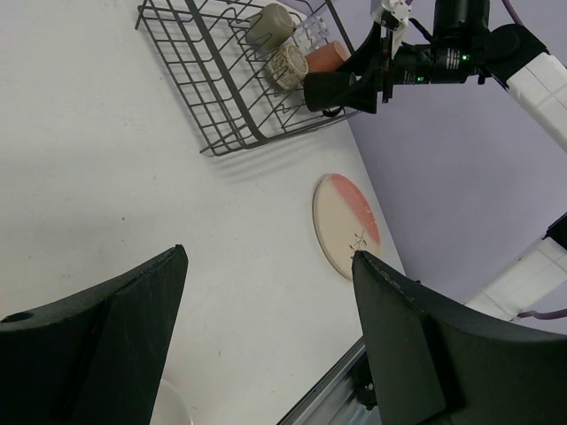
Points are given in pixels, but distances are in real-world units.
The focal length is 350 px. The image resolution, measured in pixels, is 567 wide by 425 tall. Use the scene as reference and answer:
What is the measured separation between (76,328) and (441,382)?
0.247 feet

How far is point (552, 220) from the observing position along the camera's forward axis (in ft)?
2.165

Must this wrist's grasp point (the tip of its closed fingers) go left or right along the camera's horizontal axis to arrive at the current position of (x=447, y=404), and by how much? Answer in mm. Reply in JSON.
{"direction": "right", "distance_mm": 38}

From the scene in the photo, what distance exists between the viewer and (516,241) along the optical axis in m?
0.702

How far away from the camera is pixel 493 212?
0.717m

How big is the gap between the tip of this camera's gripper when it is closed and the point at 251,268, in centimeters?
31.4

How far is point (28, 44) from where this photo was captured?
332 millimetres

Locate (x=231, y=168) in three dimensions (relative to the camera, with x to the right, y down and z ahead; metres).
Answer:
(-0.071, -0.065, 0.487)

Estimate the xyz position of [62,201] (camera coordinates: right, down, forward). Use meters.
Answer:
(-0.200, -0.012, 0.313)

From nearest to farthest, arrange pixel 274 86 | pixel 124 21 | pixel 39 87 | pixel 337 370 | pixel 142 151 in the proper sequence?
pixel 39 87
pixel 142 151
pixel 124 21
pixel 337 370
pixel 274 86

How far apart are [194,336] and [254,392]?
105 millimetres

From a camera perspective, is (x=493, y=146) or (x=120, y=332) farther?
(x=493, y=146)

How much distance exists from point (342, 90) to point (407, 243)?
433mm

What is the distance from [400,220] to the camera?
32.95 inches

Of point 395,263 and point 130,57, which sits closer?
point 130,57

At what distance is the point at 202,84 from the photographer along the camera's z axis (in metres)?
0.492

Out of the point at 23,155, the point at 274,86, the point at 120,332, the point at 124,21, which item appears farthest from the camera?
the point at 274,86

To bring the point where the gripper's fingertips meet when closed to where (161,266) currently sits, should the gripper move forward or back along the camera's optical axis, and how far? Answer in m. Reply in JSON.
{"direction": "back", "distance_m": 0.029}

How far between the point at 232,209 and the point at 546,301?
2.186ft

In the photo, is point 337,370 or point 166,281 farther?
point 337,370

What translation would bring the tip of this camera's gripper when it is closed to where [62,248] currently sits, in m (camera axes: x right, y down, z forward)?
(-0.187, 0.012, 0.152)

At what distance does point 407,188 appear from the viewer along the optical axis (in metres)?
0.814

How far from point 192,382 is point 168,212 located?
181 millimetres

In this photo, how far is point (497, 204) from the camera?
2.326 ft

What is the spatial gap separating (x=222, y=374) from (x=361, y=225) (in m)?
0.420

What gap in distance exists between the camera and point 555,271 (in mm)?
432

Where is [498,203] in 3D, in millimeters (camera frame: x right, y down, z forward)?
(445, -24, 708)
